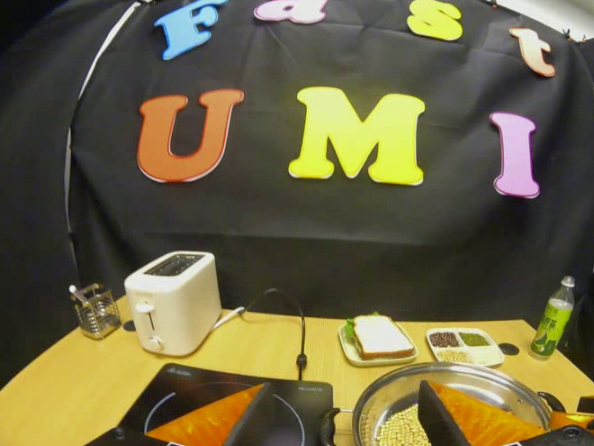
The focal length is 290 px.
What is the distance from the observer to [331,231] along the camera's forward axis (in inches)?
28.10

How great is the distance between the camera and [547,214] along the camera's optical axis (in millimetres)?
603

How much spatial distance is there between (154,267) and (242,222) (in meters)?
0.269

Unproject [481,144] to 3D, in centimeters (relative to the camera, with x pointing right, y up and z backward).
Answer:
(48.9, 26.9, -65.0)

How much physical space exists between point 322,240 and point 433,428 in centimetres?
63.1

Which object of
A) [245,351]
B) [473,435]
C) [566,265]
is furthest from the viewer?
[566,265]

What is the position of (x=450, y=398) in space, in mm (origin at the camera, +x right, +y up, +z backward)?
(70, -93, -97)

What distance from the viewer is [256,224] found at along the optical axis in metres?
0.726

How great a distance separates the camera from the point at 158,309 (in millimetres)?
425

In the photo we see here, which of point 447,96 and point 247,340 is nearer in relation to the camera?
point 247,340

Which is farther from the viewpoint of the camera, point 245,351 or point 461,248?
point 461,248

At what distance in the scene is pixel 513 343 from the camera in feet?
1.420

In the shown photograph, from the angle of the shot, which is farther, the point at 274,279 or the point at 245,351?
the point at 274,279

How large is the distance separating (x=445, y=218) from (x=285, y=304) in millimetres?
491

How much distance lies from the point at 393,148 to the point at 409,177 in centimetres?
9.9

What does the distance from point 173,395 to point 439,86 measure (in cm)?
96.8

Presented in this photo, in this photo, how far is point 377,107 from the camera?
685mm

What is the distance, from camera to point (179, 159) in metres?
0.714

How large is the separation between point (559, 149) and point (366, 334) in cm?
86.4

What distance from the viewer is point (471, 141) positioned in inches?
25.80

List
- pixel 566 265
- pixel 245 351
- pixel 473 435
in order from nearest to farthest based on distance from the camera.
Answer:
pixel 473 435 < pixel 245 351 < pixel 566 265

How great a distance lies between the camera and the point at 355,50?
2.240ft

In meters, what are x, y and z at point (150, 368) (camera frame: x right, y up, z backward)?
(-0.273, -0.267, -0.396)
